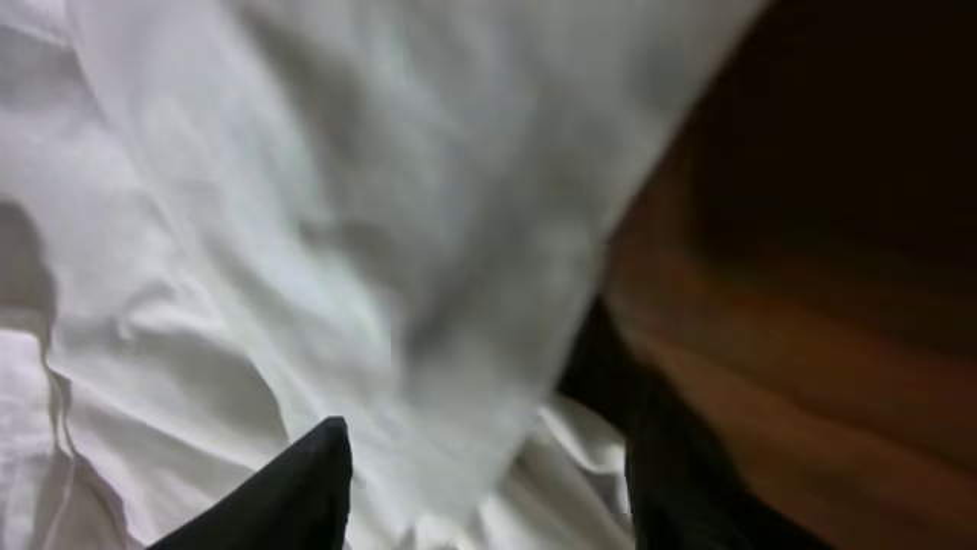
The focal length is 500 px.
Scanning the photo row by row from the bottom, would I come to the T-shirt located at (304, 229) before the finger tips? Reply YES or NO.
NO.
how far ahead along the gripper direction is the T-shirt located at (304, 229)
5.7 centimeters.
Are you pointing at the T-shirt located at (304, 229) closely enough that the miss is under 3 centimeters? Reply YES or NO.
NO.
